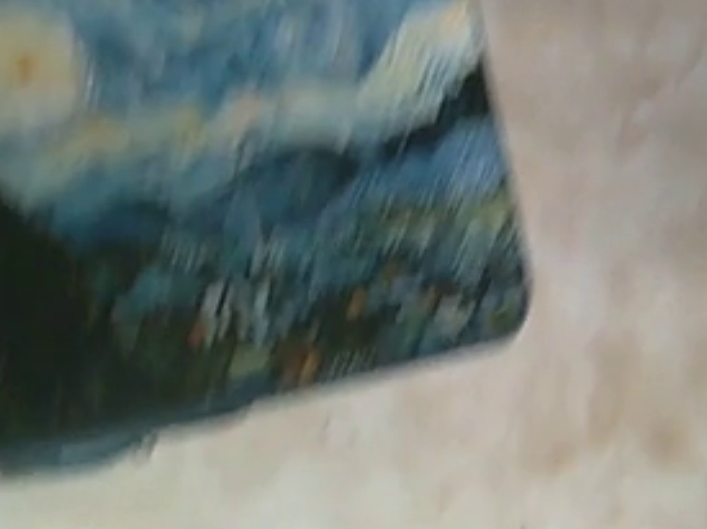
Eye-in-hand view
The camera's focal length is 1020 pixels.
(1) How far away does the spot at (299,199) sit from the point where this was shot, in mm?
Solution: around 192 mm
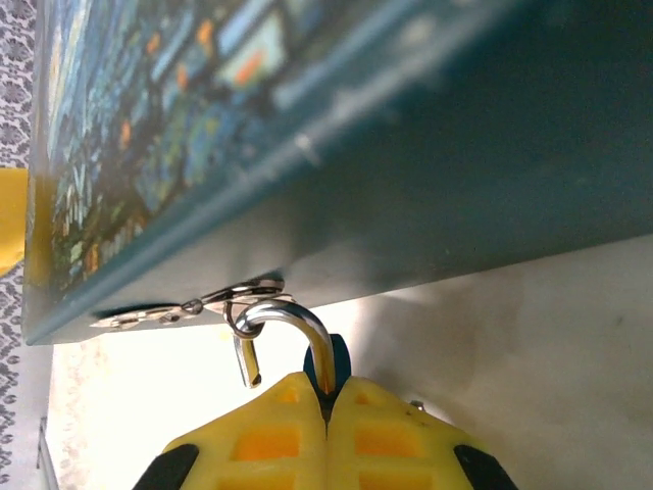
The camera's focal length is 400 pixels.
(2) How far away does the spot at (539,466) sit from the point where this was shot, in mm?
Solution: around 79 mm
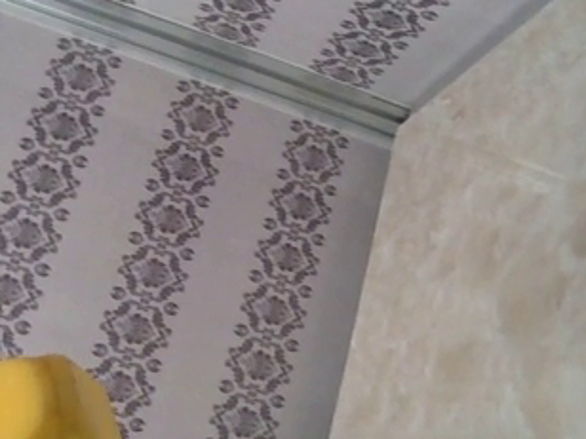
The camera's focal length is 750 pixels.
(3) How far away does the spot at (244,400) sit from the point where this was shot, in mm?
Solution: around 759 mm
